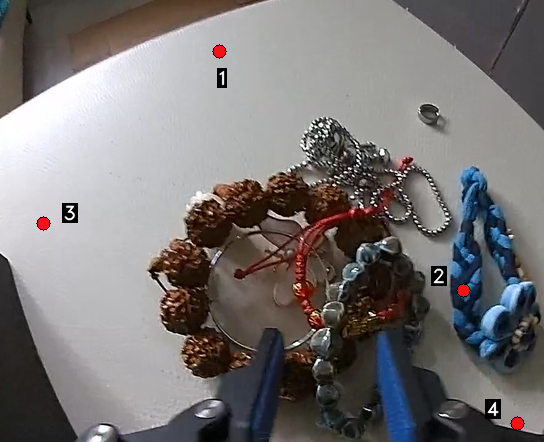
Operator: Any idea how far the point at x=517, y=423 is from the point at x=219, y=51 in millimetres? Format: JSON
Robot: {"value_mm": 258}
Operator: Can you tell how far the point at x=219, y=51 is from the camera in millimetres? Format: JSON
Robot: {"value_mm": 219}
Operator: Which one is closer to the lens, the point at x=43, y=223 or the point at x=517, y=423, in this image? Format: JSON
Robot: {"value": "point at x=517, y=423"}
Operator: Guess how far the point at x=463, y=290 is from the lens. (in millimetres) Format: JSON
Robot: {"value_mm": 135}
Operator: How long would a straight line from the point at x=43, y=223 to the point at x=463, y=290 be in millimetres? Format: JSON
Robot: {"value_mm": 201}
